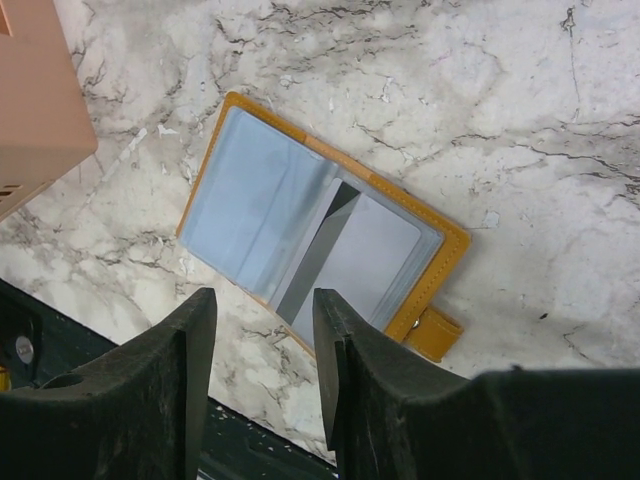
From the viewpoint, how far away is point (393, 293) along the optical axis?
0.212 m

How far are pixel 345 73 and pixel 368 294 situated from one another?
0.372ft

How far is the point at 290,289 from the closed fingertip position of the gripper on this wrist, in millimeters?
95

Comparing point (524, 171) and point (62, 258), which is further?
point (62, 258)

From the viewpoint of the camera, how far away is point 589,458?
0.031m

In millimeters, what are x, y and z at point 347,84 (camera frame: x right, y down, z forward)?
(14, -80, 225)

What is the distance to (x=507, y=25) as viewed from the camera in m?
0.190

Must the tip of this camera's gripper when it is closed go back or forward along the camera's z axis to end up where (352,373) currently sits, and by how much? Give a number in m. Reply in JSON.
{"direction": "back", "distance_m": 0.065}

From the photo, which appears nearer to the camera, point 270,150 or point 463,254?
point 463,254

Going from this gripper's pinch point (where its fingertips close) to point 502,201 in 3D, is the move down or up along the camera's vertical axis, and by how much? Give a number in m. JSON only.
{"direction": "up", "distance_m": 0.036}

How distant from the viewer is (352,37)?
22.0cm

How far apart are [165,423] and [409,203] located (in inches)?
6.12

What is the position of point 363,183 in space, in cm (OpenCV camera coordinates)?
(2.1, -2.8, 21.9)

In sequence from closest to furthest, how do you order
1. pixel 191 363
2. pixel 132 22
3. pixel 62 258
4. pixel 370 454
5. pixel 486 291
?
pixel 370 454
pixel 191 363
pixel 486 291
pixel 132 22
pixel 62 258

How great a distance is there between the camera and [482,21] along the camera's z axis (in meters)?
0.194

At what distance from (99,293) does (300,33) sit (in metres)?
0.255

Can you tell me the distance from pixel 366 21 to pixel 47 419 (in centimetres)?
22.1

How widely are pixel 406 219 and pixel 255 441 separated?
0.607 feet

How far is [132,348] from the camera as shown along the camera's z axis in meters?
0.089

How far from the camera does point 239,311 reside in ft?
0.910

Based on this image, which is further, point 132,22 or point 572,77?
point 132,22

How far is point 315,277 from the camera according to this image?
0.233 metres

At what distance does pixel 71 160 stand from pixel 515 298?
318mm

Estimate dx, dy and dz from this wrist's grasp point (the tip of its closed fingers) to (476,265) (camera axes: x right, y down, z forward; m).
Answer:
(0.091, -0.007, 0.060)

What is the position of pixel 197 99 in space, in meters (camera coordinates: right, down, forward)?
(-0.078, -0.089, 0.270)

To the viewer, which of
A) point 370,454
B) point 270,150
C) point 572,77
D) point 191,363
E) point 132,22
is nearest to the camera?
point 370,454

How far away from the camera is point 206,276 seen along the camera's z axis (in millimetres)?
287
